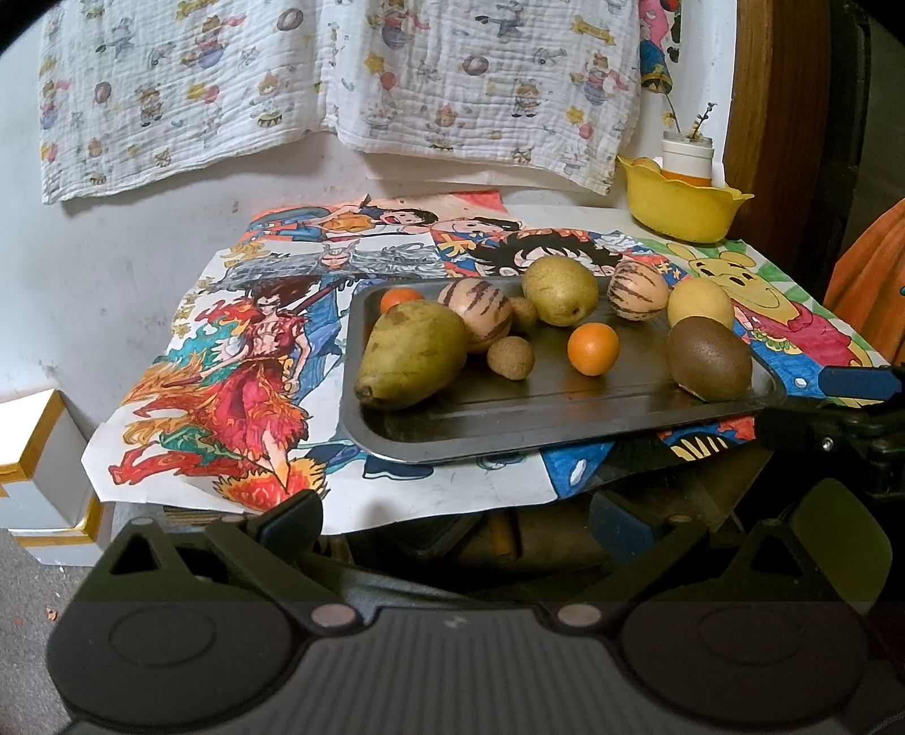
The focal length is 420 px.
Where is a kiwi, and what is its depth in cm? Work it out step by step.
Position in the image: (510, 358)
Edges: (490, 346), (532, 367)
Span in the image = √((532 - 490)² + (367 - 346)²) = 47 px
Real span ≈ 2.9 cm
Distance = focal length · real span / span in the image = 420 · 2.9 / 47 = 25.9 cm
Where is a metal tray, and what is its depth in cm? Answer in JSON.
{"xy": [485, 414], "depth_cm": 24.1}
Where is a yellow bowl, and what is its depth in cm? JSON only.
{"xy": [680, 210], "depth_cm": 49.1}
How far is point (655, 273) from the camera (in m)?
0.308
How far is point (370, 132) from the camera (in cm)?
44.8
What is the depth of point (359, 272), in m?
0.384
